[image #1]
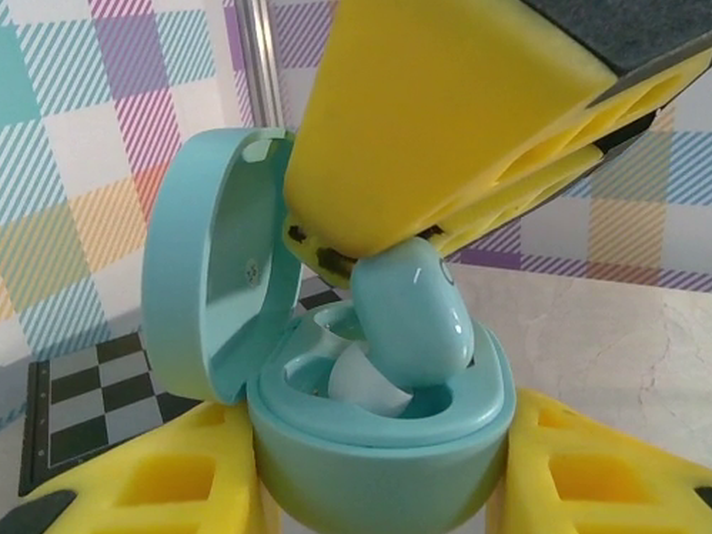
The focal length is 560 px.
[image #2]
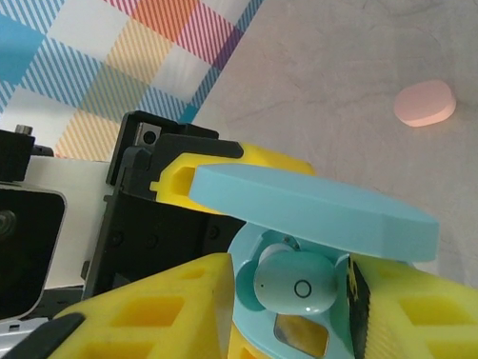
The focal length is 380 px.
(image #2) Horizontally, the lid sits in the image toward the right.
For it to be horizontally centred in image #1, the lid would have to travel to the right.
